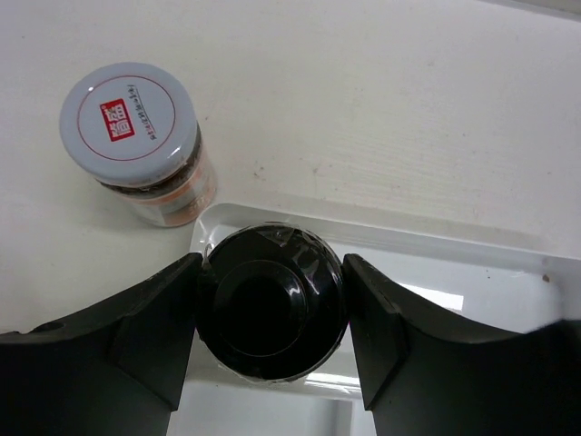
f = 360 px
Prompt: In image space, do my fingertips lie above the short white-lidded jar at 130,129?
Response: no

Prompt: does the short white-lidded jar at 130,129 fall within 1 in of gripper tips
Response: no

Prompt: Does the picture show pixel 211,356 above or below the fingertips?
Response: below

